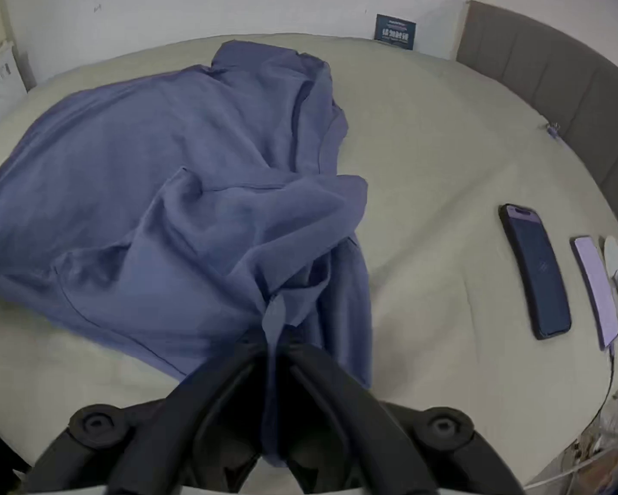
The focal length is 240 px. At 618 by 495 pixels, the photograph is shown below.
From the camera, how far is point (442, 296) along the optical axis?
0.543 feet

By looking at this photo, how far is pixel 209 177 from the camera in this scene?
181 mm

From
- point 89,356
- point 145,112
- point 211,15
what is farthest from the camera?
point 211,15

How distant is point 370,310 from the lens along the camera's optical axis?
14.2 centimetres

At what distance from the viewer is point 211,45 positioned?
20.77 inches

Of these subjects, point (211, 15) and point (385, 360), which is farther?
point (211, 15)

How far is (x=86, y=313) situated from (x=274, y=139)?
8.57 inches

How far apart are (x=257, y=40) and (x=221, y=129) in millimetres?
615

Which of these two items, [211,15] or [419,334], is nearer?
[419,334]

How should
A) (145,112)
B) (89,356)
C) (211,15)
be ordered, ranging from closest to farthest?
(89,356) → (145,112) → (211,15)

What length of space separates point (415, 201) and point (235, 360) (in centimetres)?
20.0

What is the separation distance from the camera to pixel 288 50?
1.034 feet

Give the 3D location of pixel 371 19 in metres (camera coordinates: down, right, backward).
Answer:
(-0.883, 0.292, -0.666)

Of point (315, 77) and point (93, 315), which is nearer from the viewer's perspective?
point (93, 315)

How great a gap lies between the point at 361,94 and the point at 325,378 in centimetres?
38.8

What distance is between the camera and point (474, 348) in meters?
0.15

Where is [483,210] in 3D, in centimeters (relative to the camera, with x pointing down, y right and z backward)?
(-3.3, 18.6, -21.7)

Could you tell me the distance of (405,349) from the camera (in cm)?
14.3

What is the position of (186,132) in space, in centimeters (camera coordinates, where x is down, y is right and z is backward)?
(-12.0, -12.7, -21.4)

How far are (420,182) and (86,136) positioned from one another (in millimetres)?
415

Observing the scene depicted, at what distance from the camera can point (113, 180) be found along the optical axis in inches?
6.88

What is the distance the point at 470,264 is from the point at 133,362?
10.23 inches

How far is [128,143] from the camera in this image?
0.666 feet
